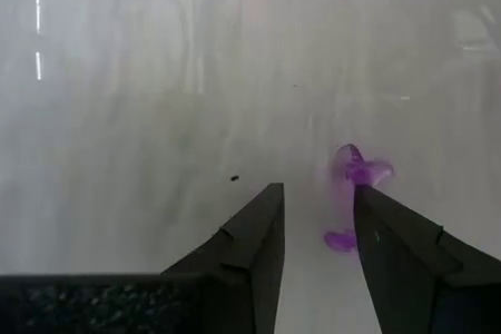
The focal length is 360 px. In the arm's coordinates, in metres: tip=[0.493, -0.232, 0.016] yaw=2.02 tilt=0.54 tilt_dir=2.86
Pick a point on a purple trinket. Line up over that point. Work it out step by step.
Purple trinket: pixel (352, 174)
Spot straight below the gripper: (308, 196)
Error right in the image ≈ 0.016 m
Error up in the image ≈ 0.006 m
Image right, in the arm's axes = (cos(yaw), sin(yaw)) = (cos(2.02), sin(2.02)) = (-0.434, 0.901)
Image up, in the arm's axes = (-sin(yaw), cos(yaw)) = (-0.901, -0.434)
Move = error right × image right + error up × image up = 0.016 × (-0.434, 0.901) + 0.006 × (-0.901, -0.434) = (-0.012, 0.012) m
New position = tip + move = (0.493, -0.232) + (-0.012, 0.012) = (0.481, -0.220) m
Distance to move = √((-0.012)² + 0.012²) = 0.017 m
Lined up to begin with (within 0.02 m)? 0.017 < 0.02, so yes
